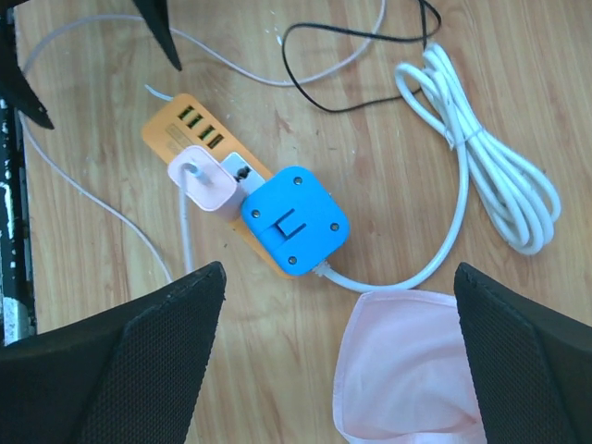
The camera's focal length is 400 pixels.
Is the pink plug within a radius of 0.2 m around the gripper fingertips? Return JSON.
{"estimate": true}
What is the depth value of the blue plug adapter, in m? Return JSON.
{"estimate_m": 0.267}
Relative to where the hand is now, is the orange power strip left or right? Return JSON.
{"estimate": "left"}
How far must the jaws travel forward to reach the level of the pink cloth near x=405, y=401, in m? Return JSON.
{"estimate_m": 0.008}
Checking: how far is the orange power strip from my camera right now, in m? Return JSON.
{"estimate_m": 0.290}
